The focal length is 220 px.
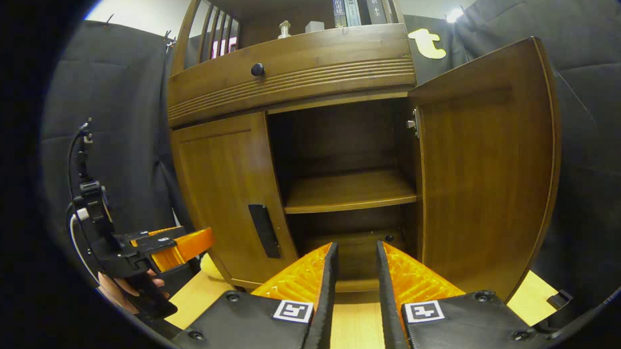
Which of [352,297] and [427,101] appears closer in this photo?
[427,101]

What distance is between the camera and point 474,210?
0.600ft

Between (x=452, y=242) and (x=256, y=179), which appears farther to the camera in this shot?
(x=256, y=179)

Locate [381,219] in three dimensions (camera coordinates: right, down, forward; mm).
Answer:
(255, 194, 750)

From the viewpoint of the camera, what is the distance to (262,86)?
34.9 cm

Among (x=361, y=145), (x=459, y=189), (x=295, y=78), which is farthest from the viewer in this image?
(x=361, y=145)

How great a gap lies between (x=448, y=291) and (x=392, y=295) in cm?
2.5

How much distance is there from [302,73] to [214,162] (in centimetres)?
26.0

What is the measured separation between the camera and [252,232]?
1.454ft

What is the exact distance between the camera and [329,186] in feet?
1.78

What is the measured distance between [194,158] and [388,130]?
0.57m

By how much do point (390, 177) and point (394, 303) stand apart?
48.6 cm

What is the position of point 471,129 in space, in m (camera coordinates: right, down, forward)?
(0.161, -0.049, 0.168)

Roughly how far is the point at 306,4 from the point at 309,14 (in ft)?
0.18

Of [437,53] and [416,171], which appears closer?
[416,171]

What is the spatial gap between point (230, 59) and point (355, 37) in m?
0.24

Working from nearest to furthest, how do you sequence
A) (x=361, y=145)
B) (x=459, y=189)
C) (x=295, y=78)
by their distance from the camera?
(x=459, y=189), (x=295, y=78), (x=361, y=145)

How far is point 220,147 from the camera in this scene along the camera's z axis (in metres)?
0.40

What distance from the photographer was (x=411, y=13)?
842mm

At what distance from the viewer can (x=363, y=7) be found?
0.37 m

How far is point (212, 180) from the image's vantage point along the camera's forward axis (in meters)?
0.43

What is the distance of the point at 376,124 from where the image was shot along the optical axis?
2.147 ft

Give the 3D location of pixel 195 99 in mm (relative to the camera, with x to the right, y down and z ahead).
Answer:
(-254, -166, 384)
